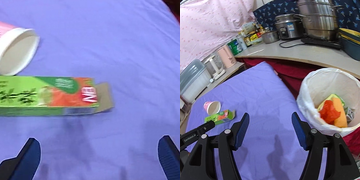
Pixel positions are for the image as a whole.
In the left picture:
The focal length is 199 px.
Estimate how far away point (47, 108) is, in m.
0.199
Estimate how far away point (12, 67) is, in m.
0.236
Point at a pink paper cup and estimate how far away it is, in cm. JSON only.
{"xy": [0, 45], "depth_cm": 19.7}
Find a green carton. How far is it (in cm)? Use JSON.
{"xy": [35, 96], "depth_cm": 19.9}
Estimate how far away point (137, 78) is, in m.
0.279
